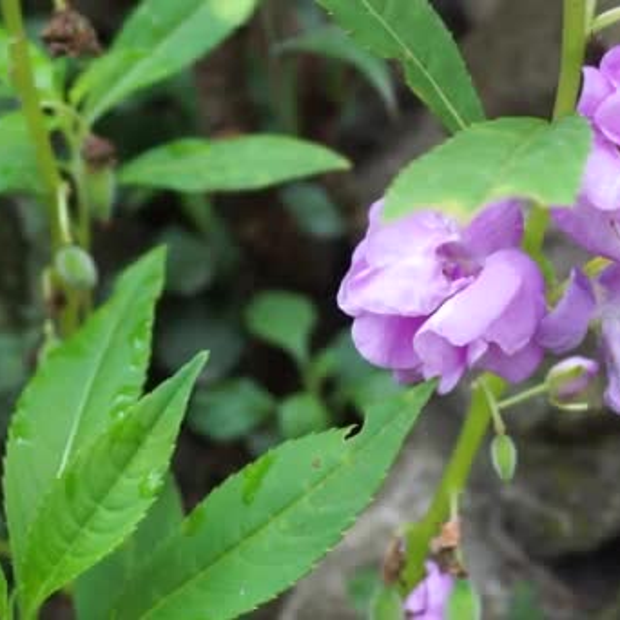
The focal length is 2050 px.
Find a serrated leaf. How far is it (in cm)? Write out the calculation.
Location: (80, 396)
Opposite edges: (15, 566), (164, 254)
Apparent size = √((164 - 15)² + (566 - 254)²) = 346 px
True size ≈ 7.2 cm
Distance = focal length · true size / apparent size = 2050 · 7.2 / 346 = 42.7 cm
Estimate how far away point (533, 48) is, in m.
0.678
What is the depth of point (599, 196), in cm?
34.4
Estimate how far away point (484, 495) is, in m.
0.613
